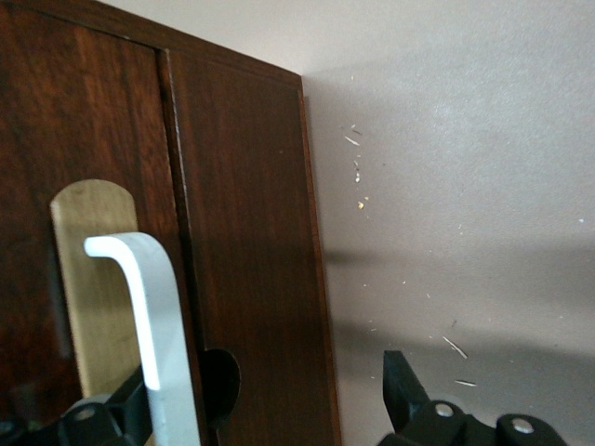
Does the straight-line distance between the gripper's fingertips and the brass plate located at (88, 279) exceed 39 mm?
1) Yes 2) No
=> 1
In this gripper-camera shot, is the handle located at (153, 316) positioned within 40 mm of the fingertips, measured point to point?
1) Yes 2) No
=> 2
